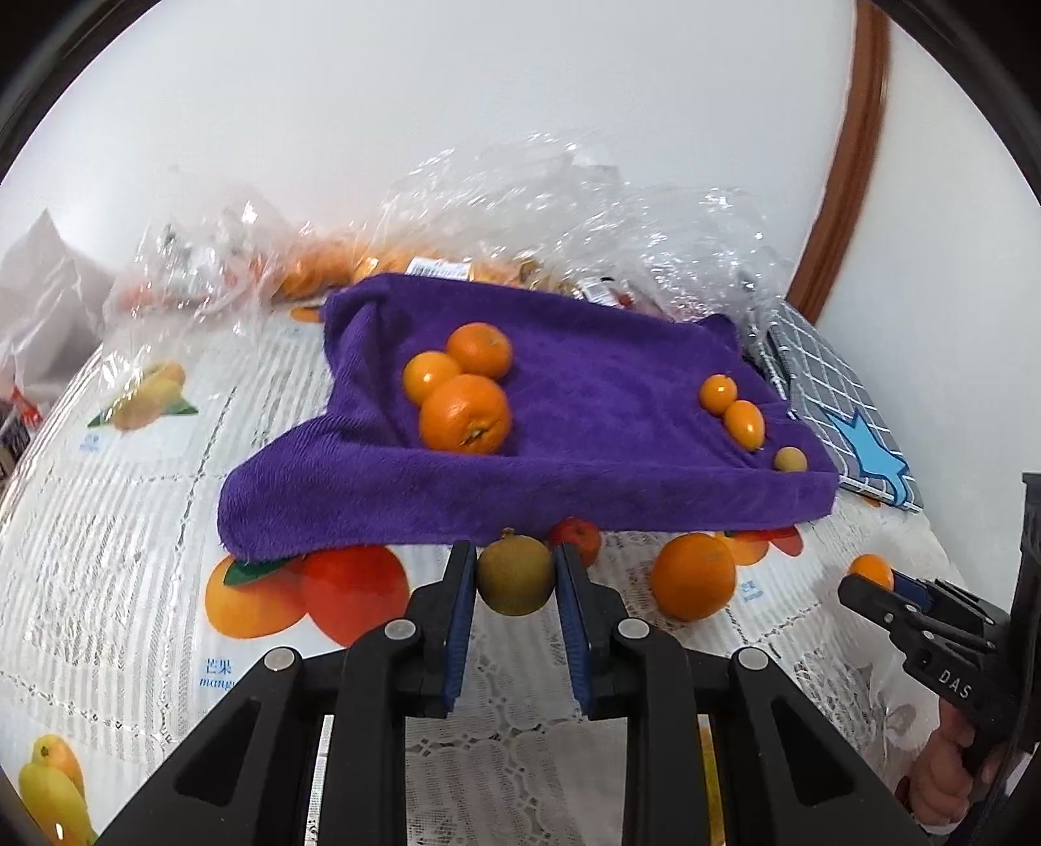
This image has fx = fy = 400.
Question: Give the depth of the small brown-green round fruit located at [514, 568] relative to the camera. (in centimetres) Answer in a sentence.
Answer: The estimated depth of the small brown-green round fruit located at [514, 568] from the camera is 10.7 cm.

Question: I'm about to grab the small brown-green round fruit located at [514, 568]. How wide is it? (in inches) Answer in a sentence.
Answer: The span of the small brown-green round fruit located at [514, 568] from edge to edge is 0.9 in.

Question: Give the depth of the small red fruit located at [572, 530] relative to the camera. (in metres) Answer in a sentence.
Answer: The small red fruit located at [572, 530] appears at a camera distance of 0.161 m.

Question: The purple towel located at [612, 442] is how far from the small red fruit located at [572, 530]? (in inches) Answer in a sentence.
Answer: The Euclidean distance from the small red fruit located at [572, 530] to the purple towel located at [612, 442] measures 3.7 in.

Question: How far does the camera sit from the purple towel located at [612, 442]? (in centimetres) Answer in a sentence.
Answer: The distance from the camera to the purple towel located at [612, 442] is 23.9 cm.

